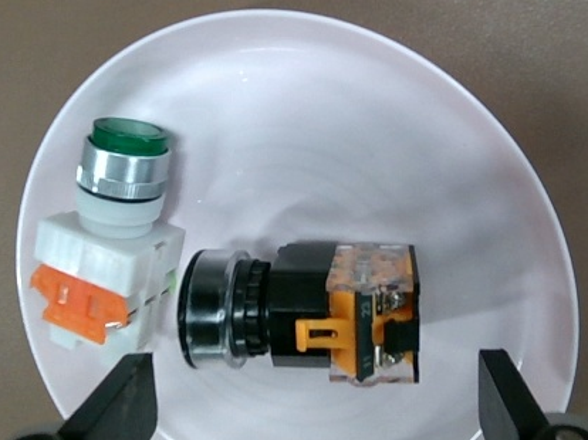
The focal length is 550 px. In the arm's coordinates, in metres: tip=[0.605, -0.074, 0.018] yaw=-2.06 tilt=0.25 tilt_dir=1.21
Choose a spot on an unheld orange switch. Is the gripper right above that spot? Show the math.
Unheld orange switch: at (300, 311)
Going straight down, the gripper lands at: (316, 361)
Offset right in the picture: about -0.001 m
Offset up in the picture: about 0.020 m
Picture right, in the arm's axes = (cos(yaw), sin(yaw)) = (cos(-2.06), sin(-2.06)) = (-0.470, -0.883)
Picture up, in the arm's axes = (-sin(yaw), cos(yaw)) = (0.883, -0.470)
Move = offset right * picture right + offset up * picture up = -0.001 * (-0.470, -0.883) + 0.020 * (0.883, -0.470) = (0.018, -0.009) m
Target = tip + move = (0.605, -0.074) + (0.018, -0.009) = (0.623, -0.083) m
Length of the move = sqrt(0.018^2 + (-0.009)^2) = 0.02012 m
Lined up (within 0.02 m)? 0.02012 >= 0.02, so no
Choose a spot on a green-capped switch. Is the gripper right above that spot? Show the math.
Green-capped switch: at (110, 232)
Going straight down, the gripper lands at: (316, 361)
Offset right in the picture: about -0.067 m
Offset up in the picture: about 0.036 m
Picture right, in the arm's axes = (cos(yaw), sin(yaw)) = (cos(-2.06), sin(-2.06)) = (-0.470, -0.883)
Picture up, in the arm's axes = (-sin(yaw), cos(yaw)) = (0.883, -0.470)
Move = offset right * picture right + offset up * picture up = -0.067 * (-0.470, -0.883) + 0.036 * (0.883, -0.470) = (0.063, 0.042) m
Target = tip + move = (0.605, -0.074) + (0.063, 0.042) = (0.668, -0.032) m
Length of the move = sqrt(0.063^2 + 0.042^2) = 0.076 m
Lined up (within 0.02 m)? 0.076 >= 0.02, so no
